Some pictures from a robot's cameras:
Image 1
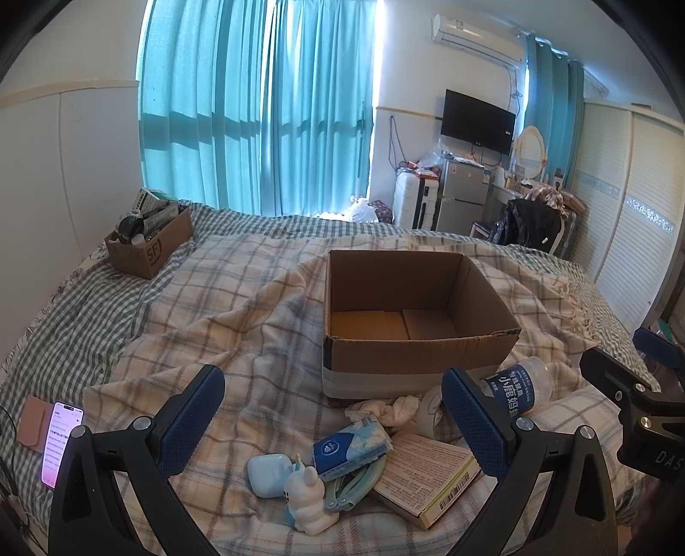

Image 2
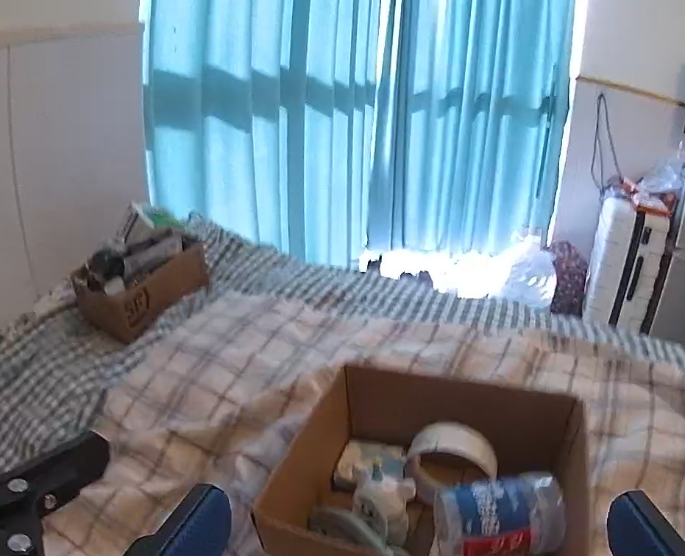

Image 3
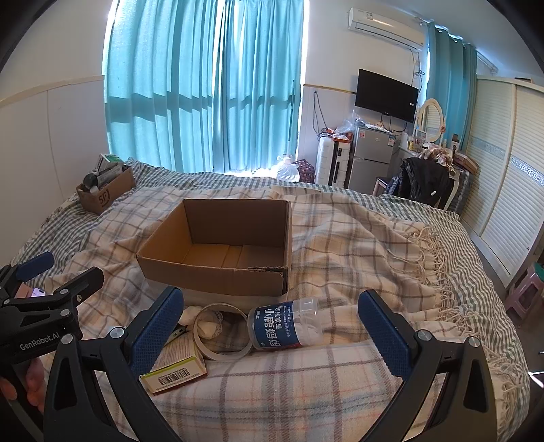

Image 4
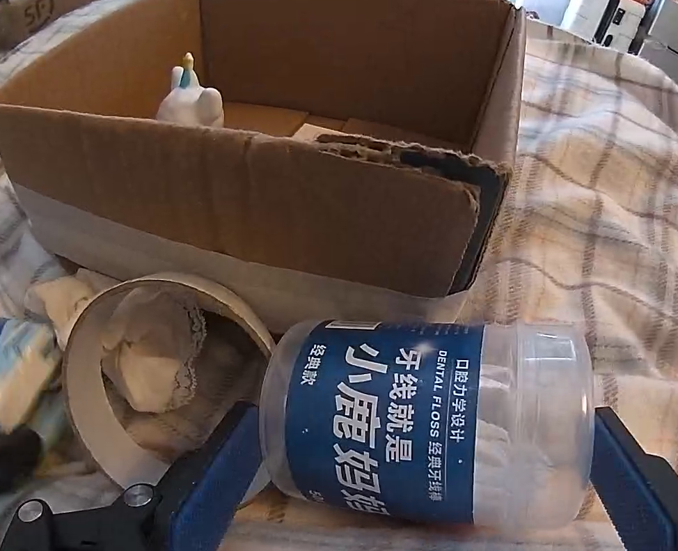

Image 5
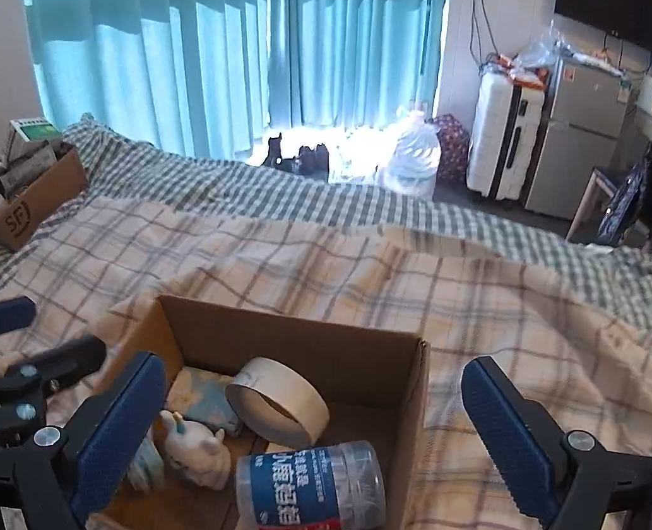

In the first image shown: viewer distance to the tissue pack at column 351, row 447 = 21.1 cm
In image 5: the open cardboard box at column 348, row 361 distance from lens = 29.7 cm
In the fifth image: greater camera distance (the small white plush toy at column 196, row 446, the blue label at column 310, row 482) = The small white plush toy
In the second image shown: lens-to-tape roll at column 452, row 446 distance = 33.4 cm
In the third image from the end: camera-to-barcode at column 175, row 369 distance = 16.4 cm
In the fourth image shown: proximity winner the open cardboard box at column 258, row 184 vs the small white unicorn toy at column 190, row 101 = The open cardboard box
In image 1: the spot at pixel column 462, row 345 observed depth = 22.8 cm
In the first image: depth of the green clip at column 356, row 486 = 18.4 cm
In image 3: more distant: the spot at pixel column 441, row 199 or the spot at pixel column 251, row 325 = The spot at pixel column 441, row 199
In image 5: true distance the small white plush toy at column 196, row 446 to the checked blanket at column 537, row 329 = 33.2 cm
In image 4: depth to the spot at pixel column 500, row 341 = 10.4 cm
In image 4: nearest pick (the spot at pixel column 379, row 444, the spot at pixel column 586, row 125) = The spot at pixel column 379, row 444
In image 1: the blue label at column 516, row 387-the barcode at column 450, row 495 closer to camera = The barcode
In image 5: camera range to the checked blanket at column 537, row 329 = 35.4 cm
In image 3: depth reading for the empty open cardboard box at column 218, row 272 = 24.3 cm
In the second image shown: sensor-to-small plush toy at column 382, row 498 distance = 31.5 cm
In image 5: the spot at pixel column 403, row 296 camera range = 41.4 cm
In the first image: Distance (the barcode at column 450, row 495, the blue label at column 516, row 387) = 14.1 cm
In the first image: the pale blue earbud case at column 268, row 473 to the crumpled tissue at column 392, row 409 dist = 14.4 cm
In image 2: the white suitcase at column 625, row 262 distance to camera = 164.0 cm
